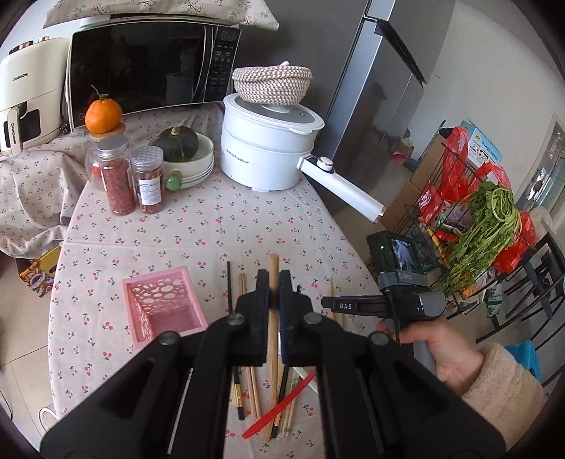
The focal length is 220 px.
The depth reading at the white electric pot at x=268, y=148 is 41.4 centimetres.
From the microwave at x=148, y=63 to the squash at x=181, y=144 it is 24.5 centimetres.
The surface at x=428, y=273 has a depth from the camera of 38.4 centimetres.
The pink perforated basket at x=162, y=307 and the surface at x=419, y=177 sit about 112.9 centimetres from each other.
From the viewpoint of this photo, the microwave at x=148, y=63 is 34.4 centimetres away.
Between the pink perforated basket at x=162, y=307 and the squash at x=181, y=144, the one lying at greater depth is the squash.
